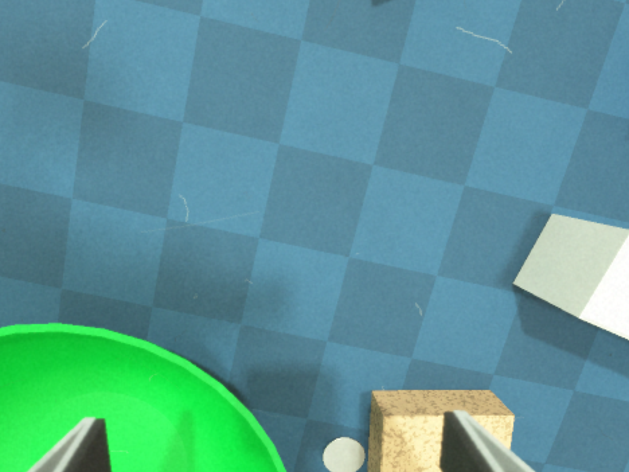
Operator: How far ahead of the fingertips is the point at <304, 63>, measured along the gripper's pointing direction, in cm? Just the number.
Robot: 12.6
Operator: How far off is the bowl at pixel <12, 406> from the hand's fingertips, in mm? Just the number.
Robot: 175
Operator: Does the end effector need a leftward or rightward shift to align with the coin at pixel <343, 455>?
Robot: right
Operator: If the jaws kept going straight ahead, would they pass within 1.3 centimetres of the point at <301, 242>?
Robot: no
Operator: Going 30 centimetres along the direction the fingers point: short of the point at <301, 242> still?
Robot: no
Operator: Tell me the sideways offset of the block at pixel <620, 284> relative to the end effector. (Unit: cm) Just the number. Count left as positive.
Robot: -12.5
